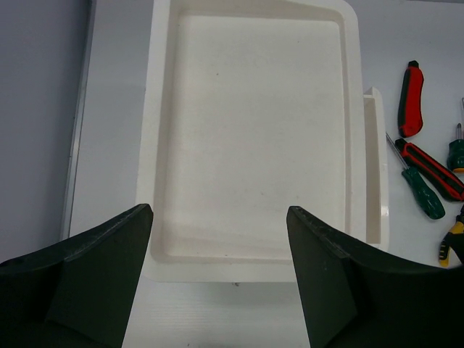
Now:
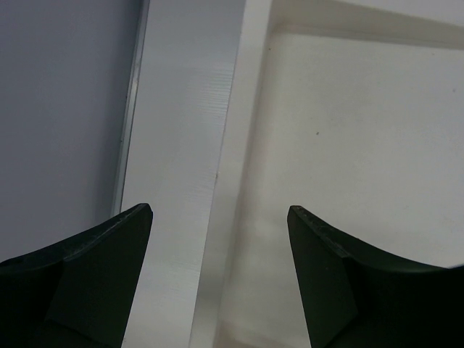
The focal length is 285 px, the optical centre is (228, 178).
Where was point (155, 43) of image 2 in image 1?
[98, 70]
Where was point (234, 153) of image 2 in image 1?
[156, 77]
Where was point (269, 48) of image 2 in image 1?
[177, 25]
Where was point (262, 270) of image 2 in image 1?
[190, 175]
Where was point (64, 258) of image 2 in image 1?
on the gripper
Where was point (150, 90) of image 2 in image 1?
[96, 107]
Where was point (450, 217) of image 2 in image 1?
[313, 118]
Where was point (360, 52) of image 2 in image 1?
[237, 24]
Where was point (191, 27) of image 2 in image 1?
[128, 56]
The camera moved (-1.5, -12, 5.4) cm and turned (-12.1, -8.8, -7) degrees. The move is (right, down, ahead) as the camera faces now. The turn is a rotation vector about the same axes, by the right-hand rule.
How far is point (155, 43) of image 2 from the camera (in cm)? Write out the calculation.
Same point in image 1: (98, 70)
Lens distortion: small
With the camera's turn undone = (98, 70) rotated by (12.1, 8.8, 7) degrees = (155, -11)
Disparity in y = -11 - 43 = -54 px
Pixels from centre = -11 - 178 = -189 px
Depth = (focal length × move down - pixels from centre × move ahead) / disparity = (285 × (-12) - (-189) × 5.4) / (-54) = (-3420 - (-1020.6)) / (-54) = -2399.4 / (-54) = 44.4 cm
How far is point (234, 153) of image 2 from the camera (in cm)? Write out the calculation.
Same point in image 1: (156, 77)
Lens distortion: small
With the camera's turn undone = (156, 77) rotated by (12.1, 8.8, 7) degrees = (214, 0)
Disparity in y = 0 - 153 = -153 px
Pixels from centre = 0 - 178 = -178 px
Depth = (focal length × move down - pixels from centre × move ahead) / disparity = (285 × (-12) - (-178) × 5.4) / (-153) = (-3420 - (-961.2)) / (-153) = -2458.8 / (-153) = 16.1 cm
